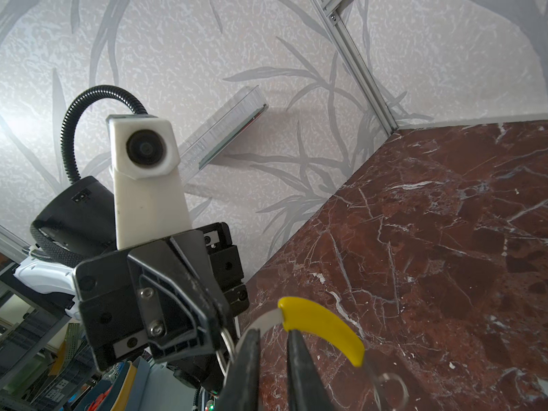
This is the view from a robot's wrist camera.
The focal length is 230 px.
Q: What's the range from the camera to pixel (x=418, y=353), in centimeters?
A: 30.4
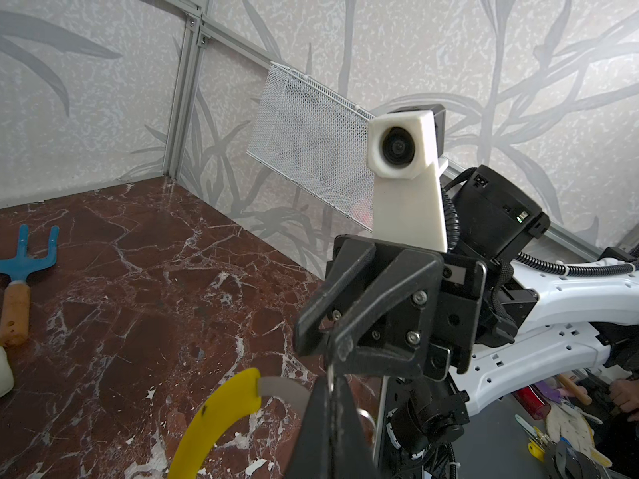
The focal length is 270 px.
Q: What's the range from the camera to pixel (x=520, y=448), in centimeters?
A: 53.6
